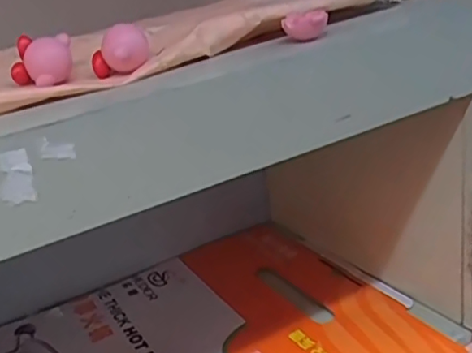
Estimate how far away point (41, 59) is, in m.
0.357
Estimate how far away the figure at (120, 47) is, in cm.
36.8
